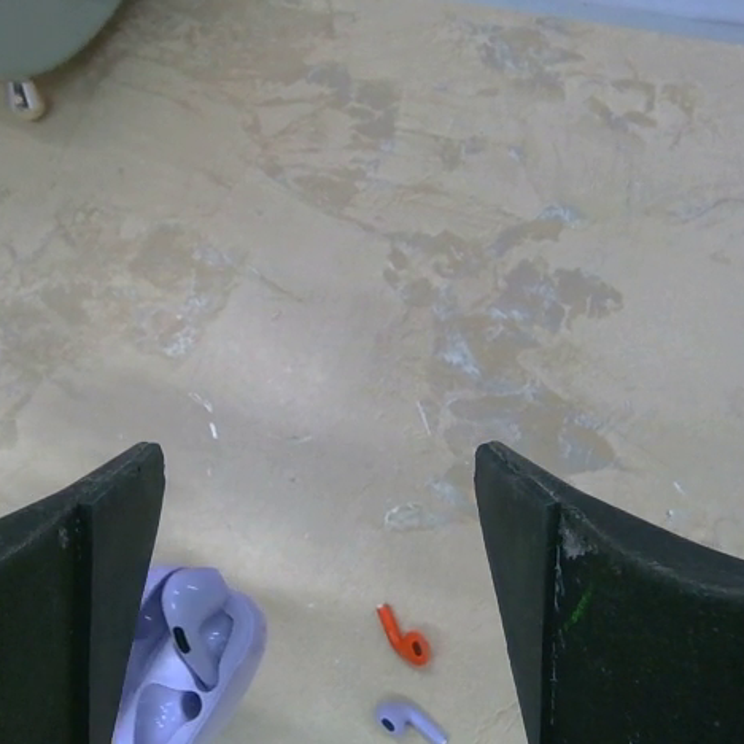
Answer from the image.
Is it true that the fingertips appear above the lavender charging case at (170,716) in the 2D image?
Yes
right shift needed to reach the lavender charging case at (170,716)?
No
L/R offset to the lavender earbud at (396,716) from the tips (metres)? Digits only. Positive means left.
-0.034
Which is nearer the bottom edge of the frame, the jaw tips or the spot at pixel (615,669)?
The spot at pixel (615,669)
